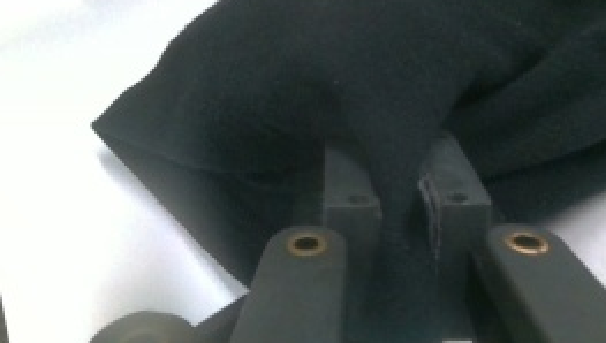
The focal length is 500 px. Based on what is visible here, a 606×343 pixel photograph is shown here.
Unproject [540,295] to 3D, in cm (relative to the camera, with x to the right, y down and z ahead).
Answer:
(2.9, 1.5, 6.0)

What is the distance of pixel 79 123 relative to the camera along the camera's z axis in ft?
0.677

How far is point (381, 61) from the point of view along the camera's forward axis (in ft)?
0.383

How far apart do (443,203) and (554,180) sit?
0.281ft

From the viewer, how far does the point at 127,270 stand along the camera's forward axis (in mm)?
162

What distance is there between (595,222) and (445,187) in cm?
8.9

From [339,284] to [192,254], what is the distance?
0.102 meters

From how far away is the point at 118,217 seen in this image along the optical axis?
6.88 inches

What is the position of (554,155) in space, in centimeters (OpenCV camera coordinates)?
(7.4, -0.5, 14.3)

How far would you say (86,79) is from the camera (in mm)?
223

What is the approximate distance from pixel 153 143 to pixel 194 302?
52mm

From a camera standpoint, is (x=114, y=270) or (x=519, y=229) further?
(x=114, y=270)

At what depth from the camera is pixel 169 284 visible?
6.16 inches

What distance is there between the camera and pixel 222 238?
15.0 centimetres

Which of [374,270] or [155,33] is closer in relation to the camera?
[374,270]

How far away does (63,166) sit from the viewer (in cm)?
19.3

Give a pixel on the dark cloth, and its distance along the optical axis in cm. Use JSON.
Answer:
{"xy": [406, 146], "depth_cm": 9.8}

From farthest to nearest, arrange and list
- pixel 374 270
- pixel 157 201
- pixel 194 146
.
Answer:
1. pixel 157 201
2. pixel 194 146
3. pixel 374 270
